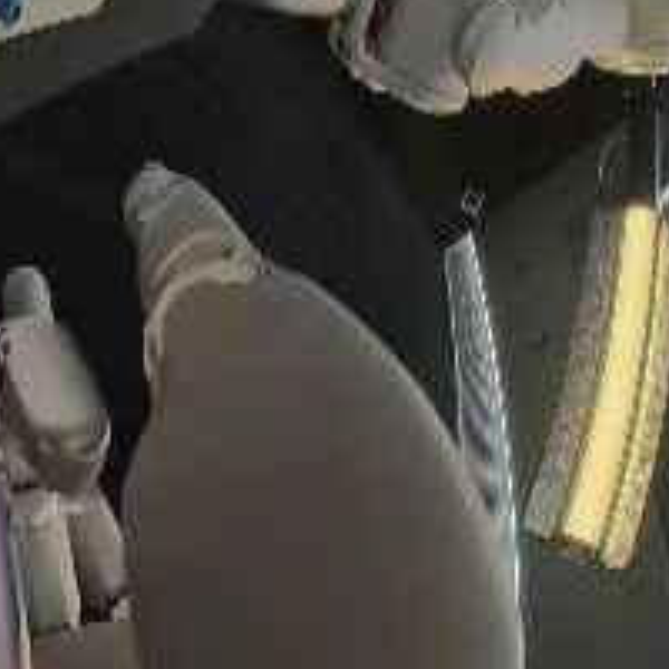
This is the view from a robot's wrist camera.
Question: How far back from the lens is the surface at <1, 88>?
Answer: 283 millimeters

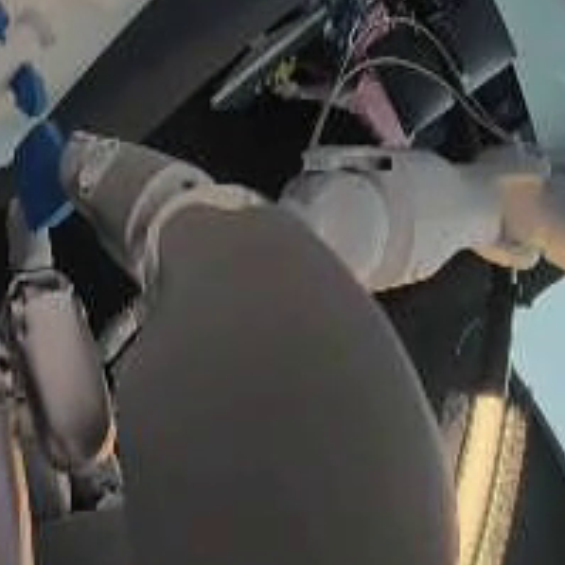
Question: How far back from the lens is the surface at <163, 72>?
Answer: 402 millimeters

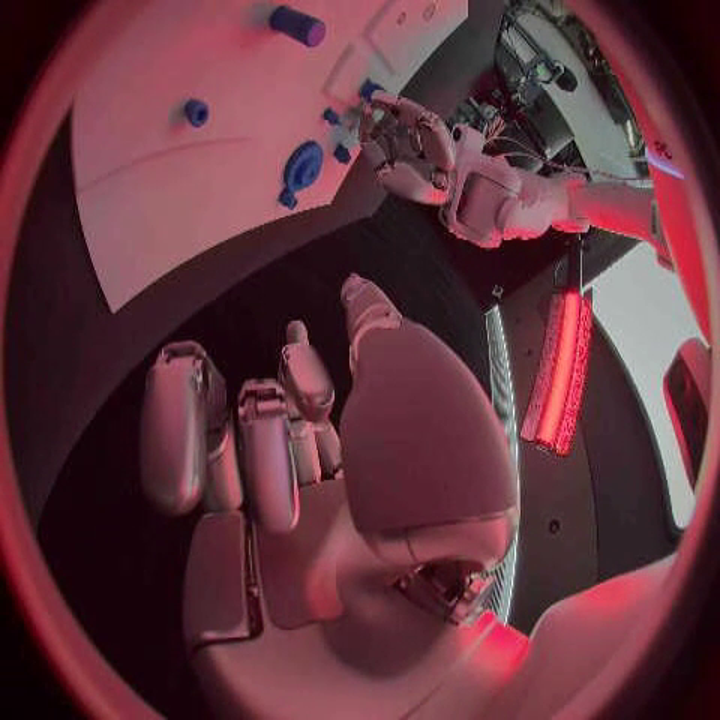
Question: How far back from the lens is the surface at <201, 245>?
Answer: 173 millimeters

